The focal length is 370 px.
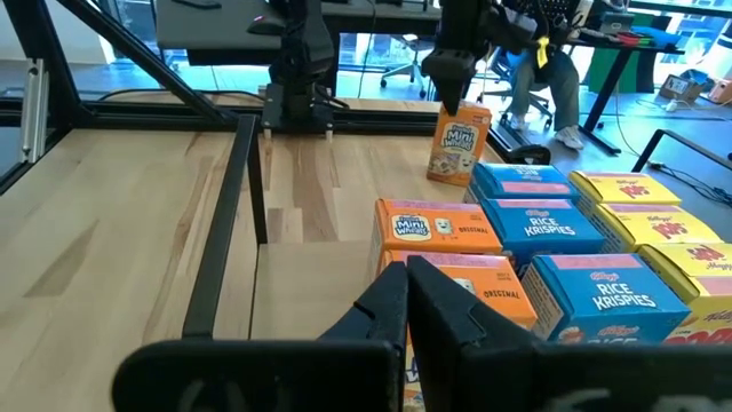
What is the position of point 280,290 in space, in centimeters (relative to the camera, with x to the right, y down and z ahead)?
(-8.2, 7.4, 33.0)

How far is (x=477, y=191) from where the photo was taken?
0.285 metres

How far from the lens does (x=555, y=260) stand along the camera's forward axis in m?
0.212

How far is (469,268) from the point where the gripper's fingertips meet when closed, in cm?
10.0

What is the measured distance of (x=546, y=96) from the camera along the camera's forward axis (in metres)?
3.503

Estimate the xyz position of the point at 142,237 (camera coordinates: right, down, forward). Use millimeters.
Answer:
(-264, 35, 422)

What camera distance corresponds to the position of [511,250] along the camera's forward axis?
22.4 centimetres

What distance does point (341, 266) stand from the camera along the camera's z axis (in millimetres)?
362

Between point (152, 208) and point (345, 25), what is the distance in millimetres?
735

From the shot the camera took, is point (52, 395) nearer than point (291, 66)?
Yes

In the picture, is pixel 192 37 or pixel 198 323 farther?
pixel 192 37

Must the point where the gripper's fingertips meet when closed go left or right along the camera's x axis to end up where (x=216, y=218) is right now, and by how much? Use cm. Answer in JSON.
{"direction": "left", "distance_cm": 9.1}

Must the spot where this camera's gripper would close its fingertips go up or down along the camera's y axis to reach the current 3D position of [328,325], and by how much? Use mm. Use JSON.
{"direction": "down", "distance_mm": 79}

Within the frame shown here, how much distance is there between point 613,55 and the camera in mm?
3284

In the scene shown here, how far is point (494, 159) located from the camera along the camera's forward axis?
67.5 cm

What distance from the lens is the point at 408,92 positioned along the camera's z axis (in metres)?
3.359

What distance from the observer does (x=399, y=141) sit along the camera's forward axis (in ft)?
2.282

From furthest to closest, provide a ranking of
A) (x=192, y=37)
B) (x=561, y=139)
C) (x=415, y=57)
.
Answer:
(x=415, y=57), (x=561, y=139), (x=192, y=37)

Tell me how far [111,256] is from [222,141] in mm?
282

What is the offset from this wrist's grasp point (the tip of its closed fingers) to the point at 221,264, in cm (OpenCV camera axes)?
(-7.8, 0.8, 5.7)

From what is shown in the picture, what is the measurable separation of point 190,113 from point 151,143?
0.097 m

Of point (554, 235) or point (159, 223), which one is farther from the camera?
point (159, 223)

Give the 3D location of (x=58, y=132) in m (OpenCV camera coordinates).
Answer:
(-0.495, -0.118, 0.581)

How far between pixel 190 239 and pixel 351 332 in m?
0.422

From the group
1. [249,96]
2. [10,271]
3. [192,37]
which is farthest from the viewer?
[192,37]

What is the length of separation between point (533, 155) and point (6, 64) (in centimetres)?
393.8

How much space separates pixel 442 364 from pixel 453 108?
0.467 m
